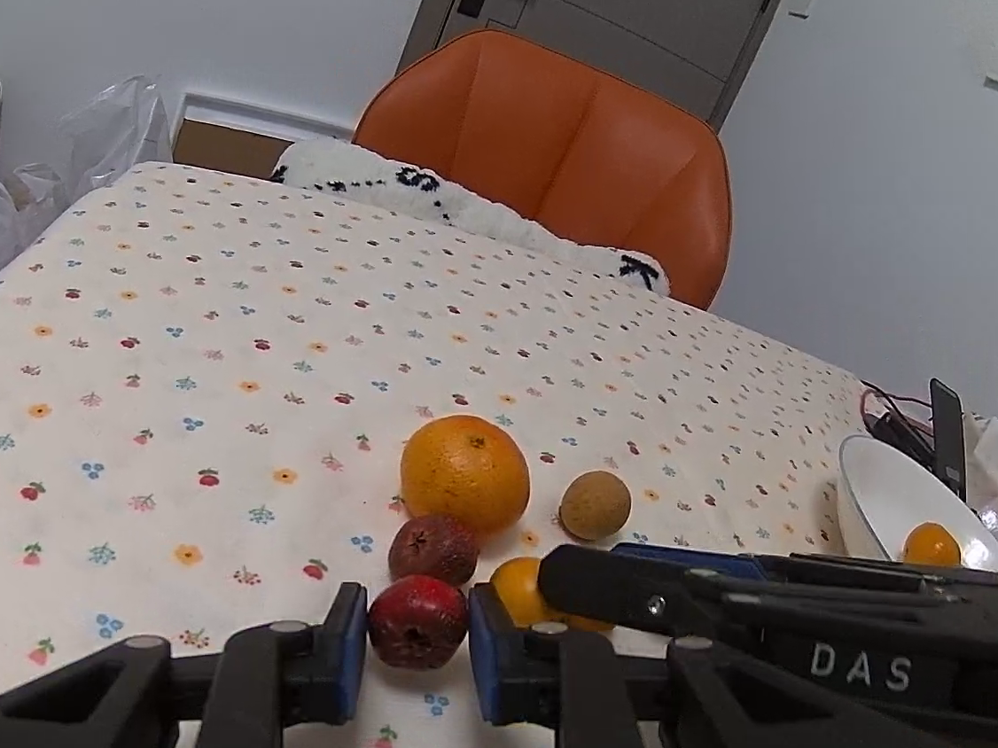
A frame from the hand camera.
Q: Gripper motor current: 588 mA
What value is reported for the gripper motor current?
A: 588 mA
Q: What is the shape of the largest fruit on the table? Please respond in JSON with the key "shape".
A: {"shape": "round"}
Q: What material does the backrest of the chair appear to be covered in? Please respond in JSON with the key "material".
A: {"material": "leather or imitation leather"}
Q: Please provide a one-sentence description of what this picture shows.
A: A black gripper holds a small red fruit above a table with a patterned covering, with several other round fruits nearby, a white bowl to the right and a chair in the background.
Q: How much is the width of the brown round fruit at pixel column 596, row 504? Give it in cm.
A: My estimate is 2.8 centimeters.
